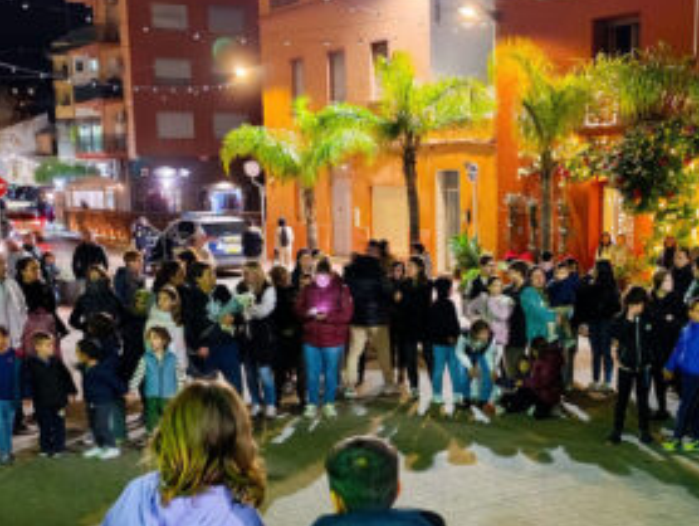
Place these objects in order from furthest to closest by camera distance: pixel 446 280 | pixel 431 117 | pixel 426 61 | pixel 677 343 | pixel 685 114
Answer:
pixel 426 61 > pixel 431 117 > pixel 685 114 > pixel 446 280 > pixel 677 343

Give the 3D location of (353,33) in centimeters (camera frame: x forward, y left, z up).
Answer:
(3397, -18, 684)

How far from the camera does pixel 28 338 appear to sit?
1089 centimetres

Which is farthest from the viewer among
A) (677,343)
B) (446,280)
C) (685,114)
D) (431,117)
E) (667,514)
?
(431,117)

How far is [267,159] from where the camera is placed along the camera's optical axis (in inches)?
1237

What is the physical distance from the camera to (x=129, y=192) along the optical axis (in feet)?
168

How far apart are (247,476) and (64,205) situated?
56907 millimetres

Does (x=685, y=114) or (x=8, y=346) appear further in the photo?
(x=685, y=114)

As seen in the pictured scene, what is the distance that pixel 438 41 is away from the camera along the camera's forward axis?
1235 inches

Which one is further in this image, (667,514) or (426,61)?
(426,61)

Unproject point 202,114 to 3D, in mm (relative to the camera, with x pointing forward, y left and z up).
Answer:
(51962, 6652, 6704)

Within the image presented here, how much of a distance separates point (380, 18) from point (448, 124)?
296 inches

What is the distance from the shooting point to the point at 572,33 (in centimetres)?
2407

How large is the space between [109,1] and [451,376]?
44210 mm

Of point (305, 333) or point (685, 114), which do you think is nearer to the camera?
point (305, 333)

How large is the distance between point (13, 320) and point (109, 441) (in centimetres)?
151

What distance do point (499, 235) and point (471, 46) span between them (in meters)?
7.90

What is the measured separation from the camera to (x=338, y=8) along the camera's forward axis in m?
34.6

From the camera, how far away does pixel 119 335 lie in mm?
11311

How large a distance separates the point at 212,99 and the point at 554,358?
137ft

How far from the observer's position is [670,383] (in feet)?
40.1

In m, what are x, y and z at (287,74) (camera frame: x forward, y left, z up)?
(37.41, 1.97, 6.18)

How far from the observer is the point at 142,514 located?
3.62 meters
